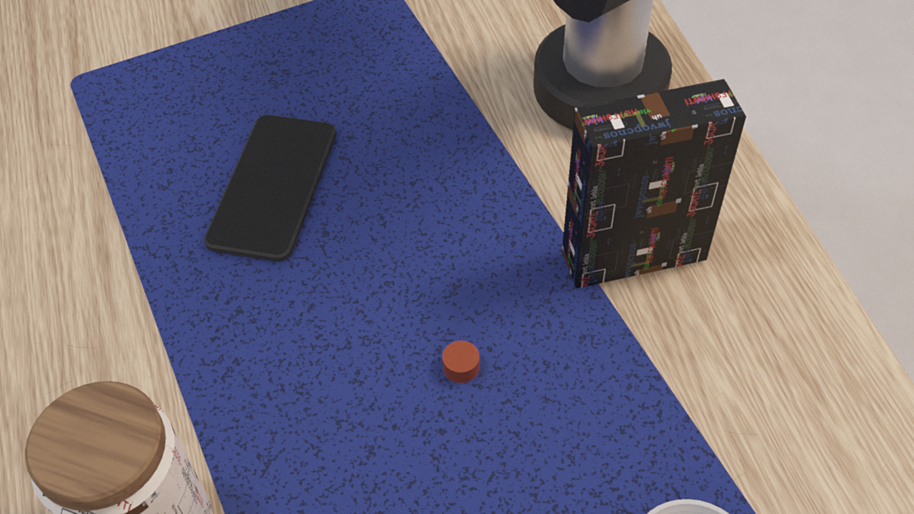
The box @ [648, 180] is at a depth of 70.2 cm.
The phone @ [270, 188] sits 83.9 cm from the camera.
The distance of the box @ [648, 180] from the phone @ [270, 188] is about 30.6 cm.
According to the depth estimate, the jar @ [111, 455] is 56.8 cm from the camera.
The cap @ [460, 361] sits 73.2 cm from the camera.
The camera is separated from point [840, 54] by 184.4 cm.
